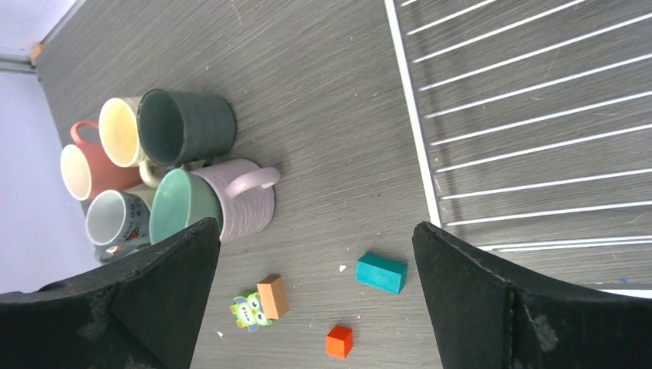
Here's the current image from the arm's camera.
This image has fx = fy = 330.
Query: Ignore everything else; how wide is the dark green mug at (186,119) in cm?
Result: 8.1 cm
Query: Give me a length estimate for the dark green mug at (186,119). (Unit: cm)
Result: 11.8 cm
Query: What distance separates the mauve-pink mug at (241,182) from the camera in cm?
Result: 35.6 cm
Query: How far away from the viewer does the dish rack at (528,105) sit in cm?
Result: 27.8 cm
Query: Camera distance of the dark green mug at (186,119) in cm?
Result: 36.8 cm
